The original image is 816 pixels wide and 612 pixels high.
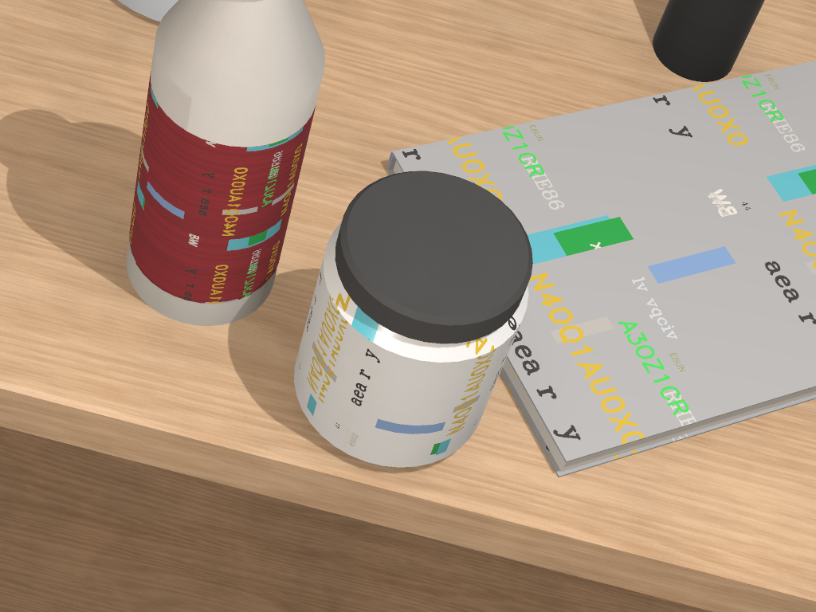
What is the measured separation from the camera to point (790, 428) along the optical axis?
0.76m

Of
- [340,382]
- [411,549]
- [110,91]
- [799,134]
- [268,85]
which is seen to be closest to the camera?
[268,85]

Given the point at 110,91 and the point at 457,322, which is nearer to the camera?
the point at 457,322

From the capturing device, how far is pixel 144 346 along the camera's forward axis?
0.72m

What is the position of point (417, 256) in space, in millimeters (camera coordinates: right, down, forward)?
(4, -18, 650)

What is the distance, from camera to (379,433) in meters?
0.69

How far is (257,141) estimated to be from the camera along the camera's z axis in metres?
0.65

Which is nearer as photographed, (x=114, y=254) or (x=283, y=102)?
(x=283, y=102)

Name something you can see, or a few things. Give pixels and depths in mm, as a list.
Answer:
- jar (412, 318): 635 mm

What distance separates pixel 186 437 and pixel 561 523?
0.15 metres

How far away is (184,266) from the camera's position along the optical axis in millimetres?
704

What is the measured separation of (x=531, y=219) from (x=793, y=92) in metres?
0.17

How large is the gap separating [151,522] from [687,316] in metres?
0.71

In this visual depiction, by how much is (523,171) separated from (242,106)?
0.20 m

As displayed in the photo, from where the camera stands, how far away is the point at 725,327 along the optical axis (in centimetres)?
77.1

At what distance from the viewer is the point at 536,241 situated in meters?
0.78

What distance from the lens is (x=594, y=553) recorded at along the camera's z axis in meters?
0.71

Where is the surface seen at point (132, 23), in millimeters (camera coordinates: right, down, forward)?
(-123, -127, 825)
